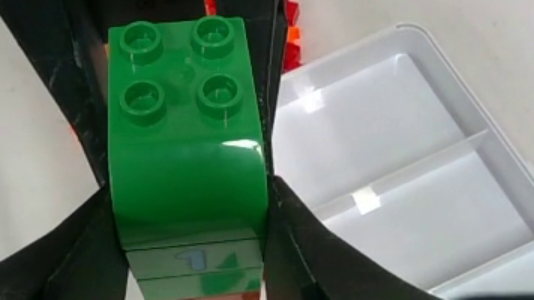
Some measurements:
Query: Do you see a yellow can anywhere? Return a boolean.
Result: False
Query: Wider than 1.3 centimetres? I mean the green lego located at x=186, y=134. Return a boolean. Answer 'NOT_FOUND' if you can't see it.
Result: True
